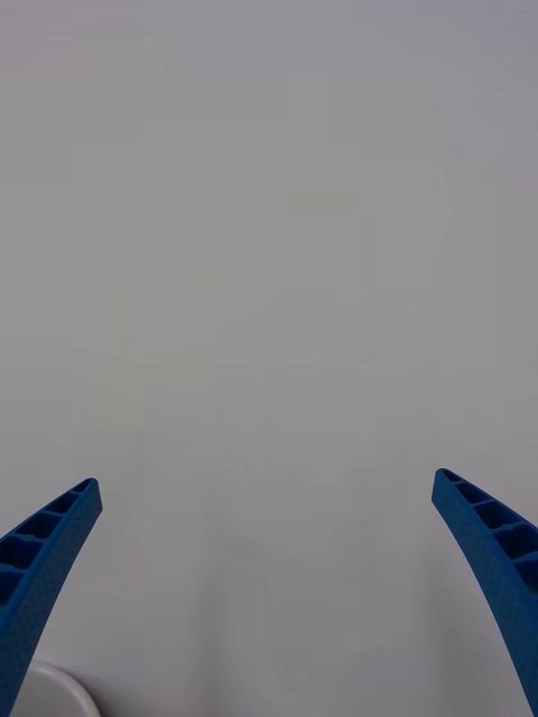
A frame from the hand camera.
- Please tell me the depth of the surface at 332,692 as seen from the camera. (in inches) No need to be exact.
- 9 inches
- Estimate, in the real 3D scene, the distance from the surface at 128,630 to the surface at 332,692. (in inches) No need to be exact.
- 4 inches
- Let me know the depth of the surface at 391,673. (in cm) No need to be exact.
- 22 centimetres
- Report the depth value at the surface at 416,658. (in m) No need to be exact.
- 0.22 metres
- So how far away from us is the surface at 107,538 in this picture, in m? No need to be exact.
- 0.25 metres
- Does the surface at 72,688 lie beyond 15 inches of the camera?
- no
